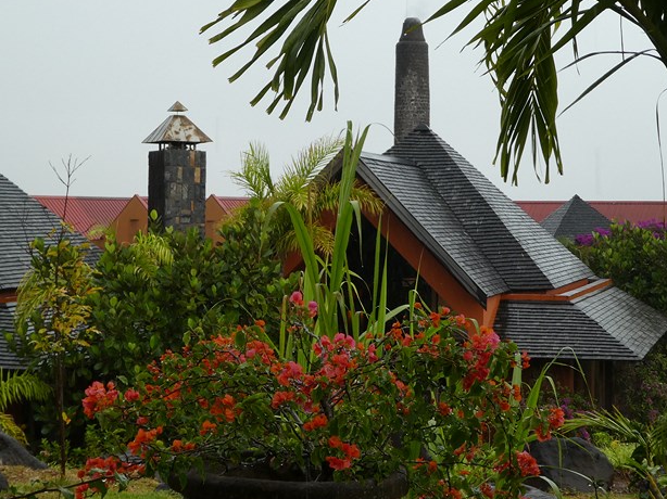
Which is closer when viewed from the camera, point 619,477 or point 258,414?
point 258,414

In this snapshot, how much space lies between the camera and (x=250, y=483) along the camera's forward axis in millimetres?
4163

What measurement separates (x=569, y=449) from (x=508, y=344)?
7.14 m

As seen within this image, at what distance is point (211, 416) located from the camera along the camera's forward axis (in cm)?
448

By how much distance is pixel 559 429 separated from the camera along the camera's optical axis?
4.81 meters

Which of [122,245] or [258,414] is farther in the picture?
[122,245]

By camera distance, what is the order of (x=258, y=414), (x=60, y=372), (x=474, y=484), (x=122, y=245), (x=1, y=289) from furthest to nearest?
(x=1, y=289), (x=122, y=245), (x=60, y=372), (x=474, y=484), (x=258, y=414)

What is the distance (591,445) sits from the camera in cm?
1115

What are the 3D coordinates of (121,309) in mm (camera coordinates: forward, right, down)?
(11413, -2301, 649)

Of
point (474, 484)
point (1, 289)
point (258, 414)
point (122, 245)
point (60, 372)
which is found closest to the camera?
point (258, 414)

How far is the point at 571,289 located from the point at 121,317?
6.73m

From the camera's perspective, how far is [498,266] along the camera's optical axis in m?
14.3

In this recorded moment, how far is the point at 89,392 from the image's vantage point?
178 inches

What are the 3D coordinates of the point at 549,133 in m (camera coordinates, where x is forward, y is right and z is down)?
(6.00, 1.27, -0.68)

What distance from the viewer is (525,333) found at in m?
13.4

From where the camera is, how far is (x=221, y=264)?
1167 centimetres

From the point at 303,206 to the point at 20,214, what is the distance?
596 cm

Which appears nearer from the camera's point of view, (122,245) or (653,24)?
(653,24)

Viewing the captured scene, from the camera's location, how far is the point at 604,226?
30083 millimetres

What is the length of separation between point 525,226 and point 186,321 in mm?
6588

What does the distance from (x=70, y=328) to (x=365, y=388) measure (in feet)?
19.5

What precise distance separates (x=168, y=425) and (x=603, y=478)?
7.15 meters

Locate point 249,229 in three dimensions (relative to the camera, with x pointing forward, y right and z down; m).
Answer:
(12.12, -0.98, -0.24)
